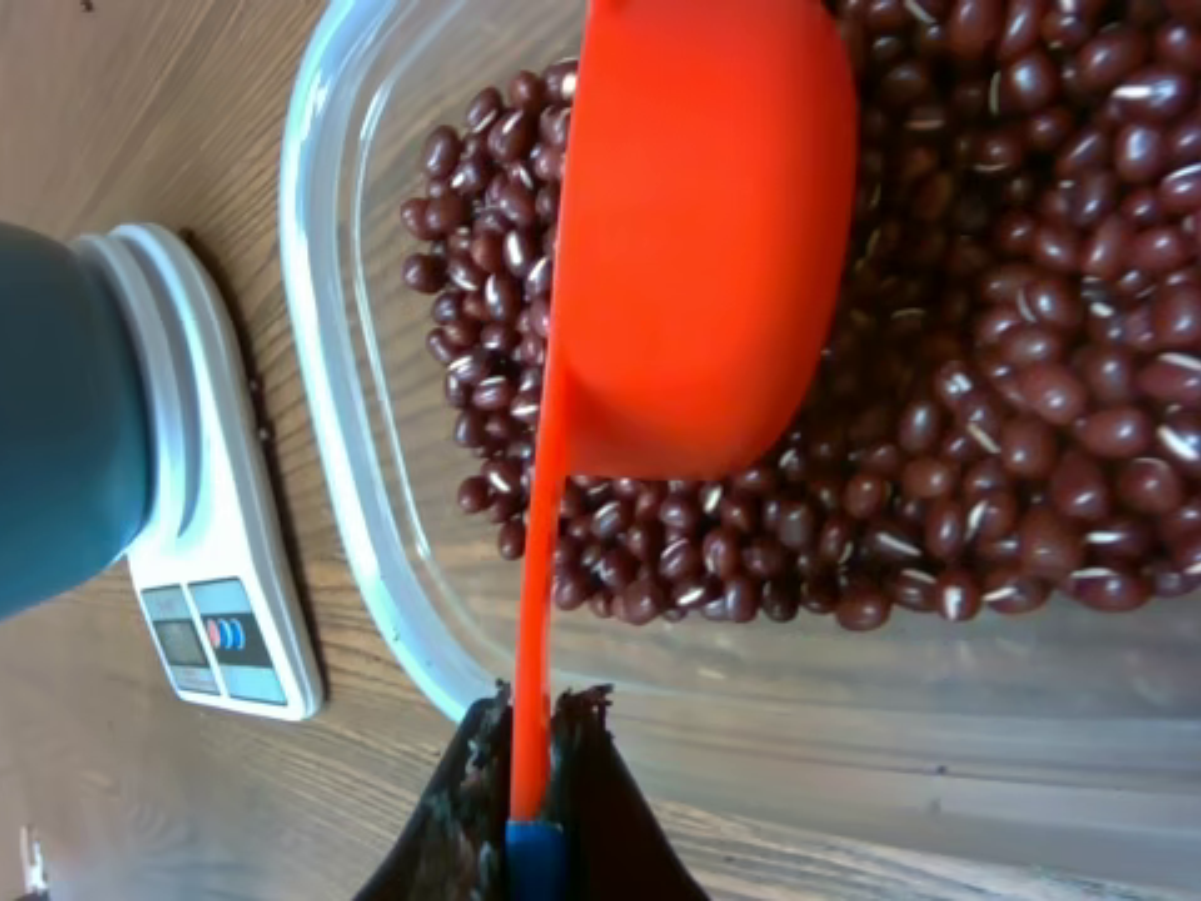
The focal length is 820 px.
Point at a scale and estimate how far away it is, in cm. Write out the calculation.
Location: (206, 559)
Endpoints: (128, 227), (246, 711)
Apparent size = √((246 - 128)² + (711 - 227)²) = 498 px
Real size ≈ 21.0 cm
Distance from the camera = focal length · real size / apparent size = 820 · 21.0 / 498 = 34.6 cm
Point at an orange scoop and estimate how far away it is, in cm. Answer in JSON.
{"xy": [706, 198], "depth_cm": 8.5}
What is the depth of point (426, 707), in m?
0.27
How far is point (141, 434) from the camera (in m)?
0.30
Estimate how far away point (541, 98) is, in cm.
12.1
